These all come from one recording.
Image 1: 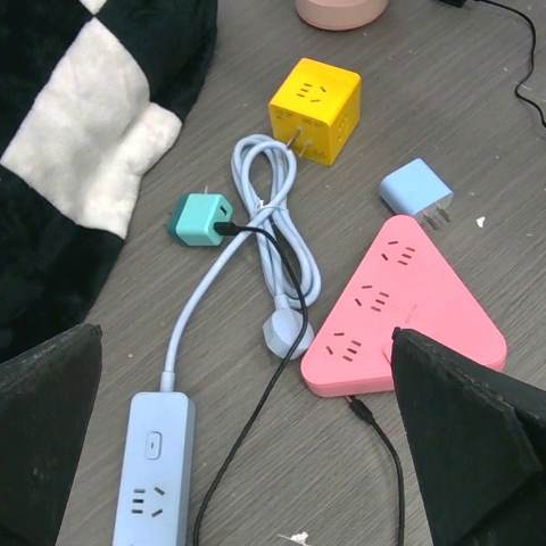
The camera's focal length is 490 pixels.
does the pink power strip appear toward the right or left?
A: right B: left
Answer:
A
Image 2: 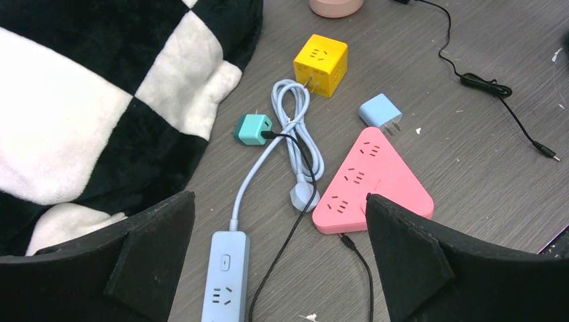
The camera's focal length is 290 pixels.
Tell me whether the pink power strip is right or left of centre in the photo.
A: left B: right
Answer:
B
